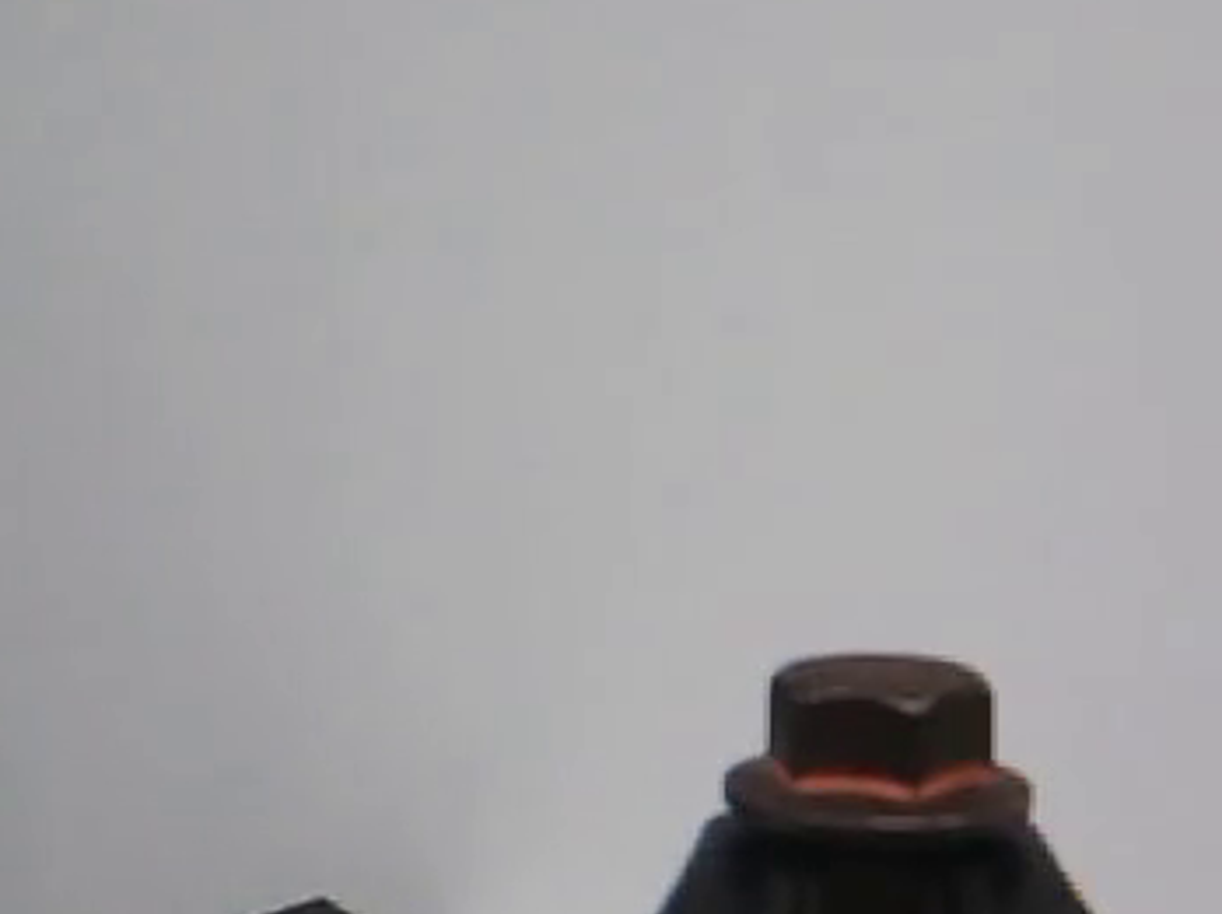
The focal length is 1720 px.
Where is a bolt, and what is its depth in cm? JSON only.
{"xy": [880, 744], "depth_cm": 10.6}
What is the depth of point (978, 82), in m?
0.692
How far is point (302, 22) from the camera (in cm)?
83.9
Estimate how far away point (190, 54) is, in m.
0.868
